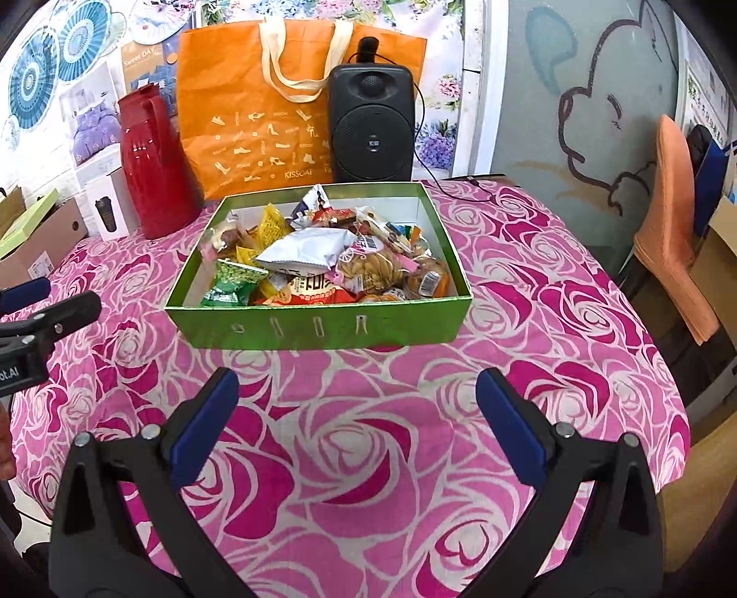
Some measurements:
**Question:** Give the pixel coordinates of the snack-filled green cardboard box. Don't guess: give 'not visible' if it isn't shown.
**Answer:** (323, 324)

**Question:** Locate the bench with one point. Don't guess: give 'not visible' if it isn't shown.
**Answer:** not visible

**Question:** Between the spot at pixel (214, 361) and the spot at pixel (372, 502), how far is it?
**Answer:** ~7.8 inches.

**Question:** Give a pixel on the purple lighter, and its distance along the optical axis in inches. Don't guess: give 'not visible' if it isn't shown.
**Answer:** not visible

